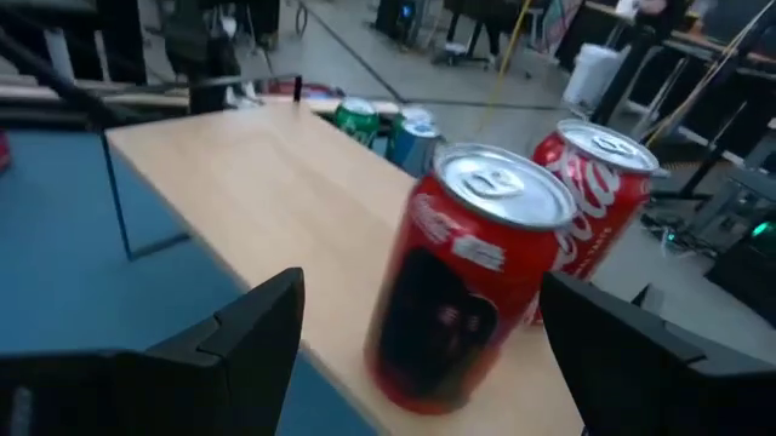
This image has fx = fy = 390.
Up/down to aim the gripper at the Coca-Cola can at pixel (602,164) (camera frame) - Up.
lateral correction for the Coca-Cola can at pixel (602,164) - Right.
